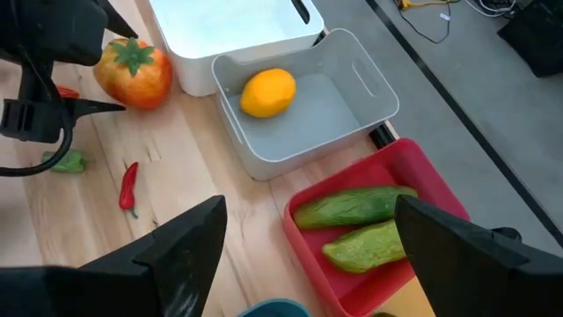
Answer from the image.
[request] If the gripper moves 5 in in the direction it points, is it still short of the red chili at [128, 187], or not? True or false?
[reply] True
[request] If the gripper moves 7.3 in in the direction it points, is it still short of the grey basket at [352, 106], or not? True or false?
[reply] True
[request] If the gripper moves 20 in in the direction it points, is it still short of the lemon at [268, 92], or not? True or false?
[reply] False
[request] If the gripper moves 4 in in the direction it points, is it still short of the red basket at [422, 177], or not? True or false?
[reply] True
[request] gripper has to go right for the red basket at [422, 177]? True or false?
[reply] True
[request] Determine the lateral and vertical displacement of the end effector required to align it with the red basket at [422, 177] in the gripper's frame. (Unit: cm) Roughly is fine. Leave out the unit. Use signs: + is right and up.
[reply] [16, -8]
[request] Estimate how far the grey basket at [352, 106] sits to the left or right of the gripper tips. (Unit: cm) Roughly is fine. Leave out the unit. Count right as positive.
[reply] 9
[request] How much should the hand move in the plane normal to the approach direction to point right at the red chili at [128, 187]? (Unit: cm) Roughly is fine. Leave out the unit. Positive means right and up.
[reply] [-18, -8]
